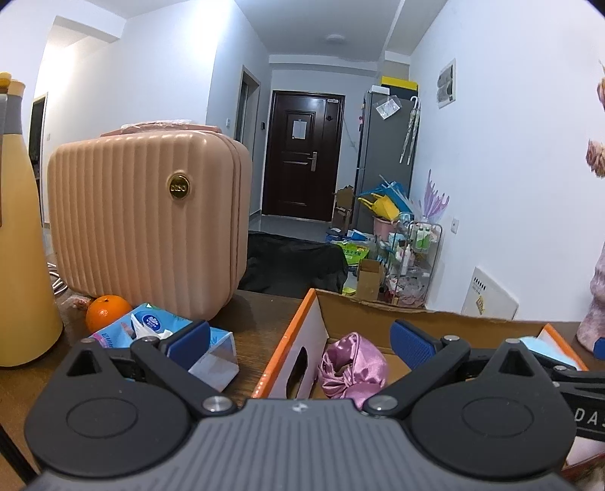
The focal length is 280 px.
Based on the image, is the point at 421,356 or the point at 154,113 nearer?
the point at 421,356

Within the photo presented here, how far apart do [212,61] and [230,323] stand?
2624mm

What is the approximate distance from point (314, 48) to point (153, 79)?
2.37 metres

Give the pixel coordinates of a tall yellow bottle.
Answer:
(21, 272)

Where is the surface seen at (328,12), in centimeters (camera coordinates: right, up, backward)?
(29.2, 261.2, -224.2)

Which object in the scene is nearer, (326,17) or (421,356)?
(421,356)

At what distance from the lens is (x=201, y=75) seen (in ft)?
6.96

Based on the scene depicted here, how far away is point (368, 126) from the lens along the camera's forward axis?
2561 millimetres

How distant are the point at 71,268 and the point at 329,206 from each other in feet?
14.38

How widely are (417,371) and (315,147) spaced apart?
4.56 metres

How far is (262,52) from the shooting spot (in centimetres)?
330.8

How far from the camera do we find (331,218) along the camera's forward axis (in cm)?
454.9

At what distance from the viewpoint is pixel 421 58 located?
224.8 cm

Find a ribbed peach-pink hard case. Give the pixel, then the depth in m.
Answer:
(148, 223), 0.285 m

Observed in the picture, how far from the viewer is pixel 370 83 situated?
379.4 centimetres

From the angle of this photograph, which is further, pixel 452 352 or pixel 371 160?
pixel 371 160

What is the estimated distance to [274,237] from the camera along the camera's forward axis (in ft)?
3.89

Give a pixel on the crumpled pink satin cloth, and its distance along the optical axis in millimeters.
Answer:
(354, 372), 228 millimeters

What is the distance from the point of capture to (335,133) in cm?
418.1

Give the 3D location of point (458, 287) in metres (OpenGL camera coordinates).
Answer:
(0.895, -0.198, -1.431)

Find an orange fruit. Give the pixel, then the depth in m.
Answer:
(108, 312), 0.256 m
